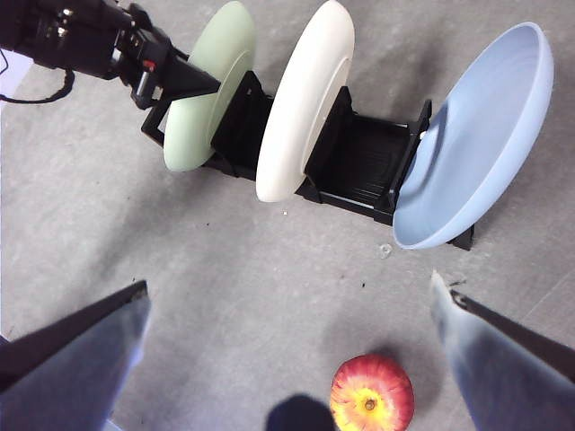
<question>In your own frame, how far and which ways do you need to move to touch the apple, in cm?</question>
<answer>6.3 centimeters right, 18.0 centimeters down and 14.0 centimeters forward.</answer>
